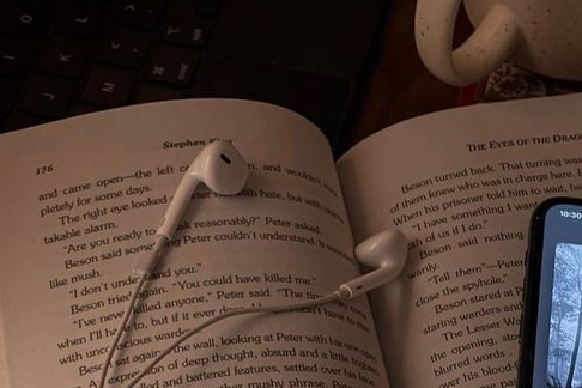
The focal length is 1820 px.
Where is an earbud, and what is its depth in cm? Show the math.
Location: (210, 175)
Opposite edges: (156, 230), (237, 150)
Apparent size = √((237 − 156)² + (230 − 150)²) = 114 px
Actual size ≈ 3.8 cm
Distance from the camera = focal length × actual size ÷ apparent size = 1820 × 3.8 ÷ 114 = 60.7 cm
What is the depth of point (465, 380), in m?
0.61
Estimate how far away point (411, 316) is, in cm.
62.4
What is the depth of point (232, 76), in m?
0.67
